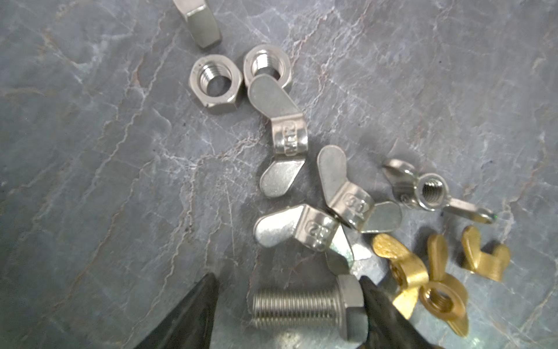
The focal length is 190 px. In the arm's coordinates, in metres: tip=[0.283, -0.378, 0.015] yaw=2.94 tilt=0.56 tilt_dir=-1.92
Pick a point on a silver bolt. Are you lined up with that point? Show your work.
Silver bolt: at (302, 305)
Spot straight below the gripper: (284, 282)
Offset right in the picture ≈ 0.006 m
Offset up in the picture ≈ -0.006 m
Picture right, in the arm's axes = (cos(yaw), sin(yaw)) = (cos(2.94), sin(2.94)) = (-0.980, 0.200)
Picture up, in the arm's axes = (-sin(yaw), cos(yaw)) = (-0.200, -0.980)
Move = offset right · picture right + offset up · picture up = 0.006 · (-0.980, 0.200) + (-0.006) · (-0.200, -0.980) = (-0.005, 0.007) m
Target = tip + move = (0.283, -0.378) + (-0.005, 0.007) = (0.278, -0.371) m
Length of the move = √((-0.005)² + 0.007²) = 0.009 m
Lined up (within 0.02 m)? 0.009 < 0.02, so yes
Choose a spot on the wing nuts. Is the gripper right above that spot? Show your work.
Wing nuts: at (314, 232)
Spot straight below the gripper: (284, 282)
Offset right in the picture ≈ 0.011 m
Offset up in the picture ≈ 0.025 m
Picture right, in the arm's axes = (cos(yaw), sin(yaw)) = (cos(2.94), sin(2.94)) = (-0.980, 0.200)
Picture up, in the arm's axes = (-sin(yaw), cos(yaw)) = (-0.200, -0.980)
Move = offset right · picture right + offset up · picture up = 0.011 · (-0.980, 0.200) + 0.025 · (-0.200, -0.980) = (-0.016, -0.022) m
Target = tip + move = (0.283, -0.378) + (-0.016, -0.022) = (0.267, -0.400) m
Length of the move = √((-0.016)² + (-0.022)²) = 0.027 m
Lined up (within 0.02 m)? 0.027 ≥ 0.02, so no
